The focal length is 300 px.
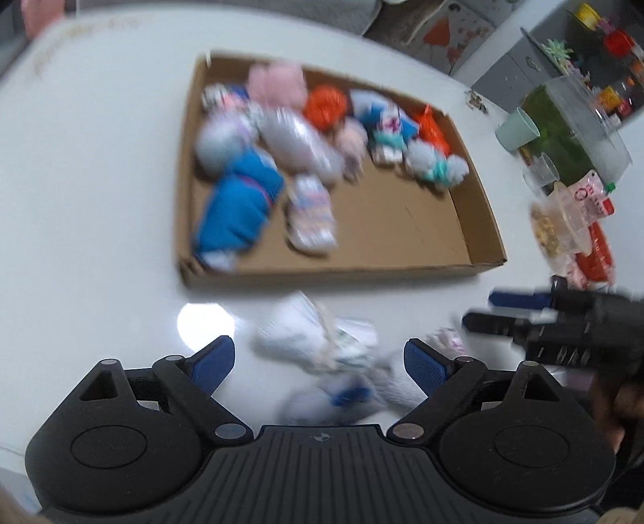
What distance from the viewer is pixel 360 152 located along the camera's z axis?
25.9 cm

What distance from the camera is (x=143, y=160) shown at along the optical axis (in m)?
0.198

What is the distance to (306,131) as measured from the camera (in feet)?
0.767

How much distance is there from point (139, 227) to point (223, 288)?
8.0 cm

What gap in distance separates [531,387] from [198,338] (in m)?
0.187

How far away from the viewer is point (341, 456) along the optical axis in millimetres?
54

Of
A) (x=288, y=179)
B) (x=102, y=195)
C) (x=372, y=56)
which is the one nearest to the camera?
(x=102, y=195)

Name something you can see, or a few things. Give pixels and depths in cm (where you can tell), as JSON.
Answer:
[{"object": "small pastel roll", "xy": [310, 213], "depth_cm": 22.2}, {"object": "mint cup", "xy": [517, 129], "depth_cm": 39.9}, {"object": "blue roll", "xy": [238, 201], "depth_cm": 19.1}, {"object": "flat cardboard box", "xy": [395, 238], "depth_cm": 27.6}, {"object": "green-filled clear container", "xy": [580, 133]}]

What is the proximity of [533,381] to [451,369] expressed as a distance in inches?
1.21

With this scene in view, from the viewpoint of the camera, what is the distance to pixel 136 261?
181mm

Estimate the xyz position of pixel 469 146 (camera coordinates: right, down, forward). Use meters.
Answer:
(0.228, -0.202, 0.379)

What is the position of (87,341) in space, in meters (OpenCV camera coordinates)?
(-0.156, 0.042, 0.152)

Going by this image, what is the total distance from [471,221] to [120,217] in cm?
34.8

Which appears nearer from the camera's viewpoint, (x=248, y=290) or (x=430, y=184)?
(x=248, y=290)

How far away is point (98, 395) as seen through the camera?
6.9 cm

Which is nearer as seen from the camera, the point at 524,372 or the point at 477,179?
the point at 524,372

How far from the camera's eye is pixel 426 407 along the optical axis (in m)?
0.070

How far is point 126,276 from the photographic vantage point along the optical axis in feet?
0.576
